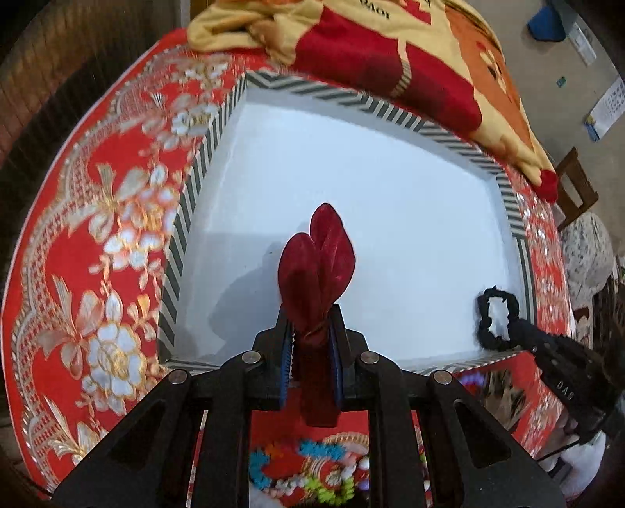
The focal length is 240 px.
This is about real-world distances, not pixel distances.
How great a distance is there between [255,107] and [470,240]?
0.244 metres

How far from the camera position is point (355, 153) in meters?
0.199

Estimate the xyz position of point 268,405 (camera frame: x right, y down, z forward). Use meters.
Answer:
(-0.013, 0.046, 0.064)

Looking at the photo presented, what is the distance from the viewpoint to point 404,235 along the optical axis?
184mm

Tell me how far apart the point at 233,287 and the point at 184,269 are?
0.106ft

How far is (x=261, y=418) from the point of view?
0.397ft

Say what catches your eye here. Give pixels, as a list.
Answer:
- dark red velvet scrunchie (318, 257)

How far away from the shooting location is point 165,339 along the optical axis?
0.323 ft

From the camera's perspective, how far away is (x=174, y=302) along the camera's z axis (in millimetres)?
112

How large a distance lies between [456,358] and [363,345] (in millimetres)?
139

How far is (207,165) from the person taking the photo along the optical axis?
0.458 feet

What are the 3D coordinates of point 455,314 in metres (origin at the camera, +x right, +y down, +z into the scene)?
(0.125, 0.050, 0.176)

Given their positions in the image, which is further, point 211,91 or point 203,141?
point 211,91

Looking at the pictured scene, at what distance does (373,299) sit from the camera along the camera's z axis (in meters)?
0.161

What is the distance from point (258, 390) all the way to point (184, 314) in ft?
0.275

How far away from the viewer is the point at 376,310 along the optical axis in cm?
15.9

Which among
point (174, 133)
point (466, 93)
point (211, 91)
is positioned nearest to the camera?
point (174, 133)
